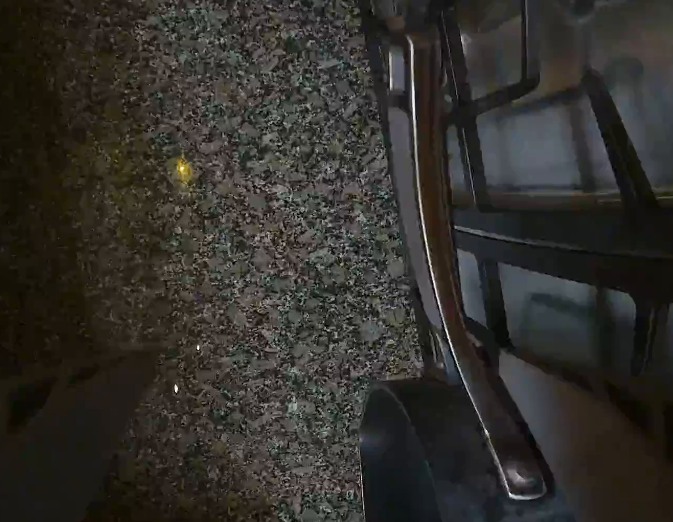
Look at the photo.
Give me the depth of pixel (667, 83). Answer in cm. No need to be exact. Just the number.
15
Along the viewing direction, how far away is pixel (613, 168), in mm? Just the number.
188
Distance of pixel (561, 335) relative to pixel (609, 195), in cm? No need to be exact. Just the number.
9
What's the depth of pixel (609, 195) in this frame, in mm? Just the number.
194
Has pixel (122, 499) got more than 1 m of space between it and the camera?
Nope.
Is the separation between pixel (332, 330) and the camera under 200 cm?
Yep.
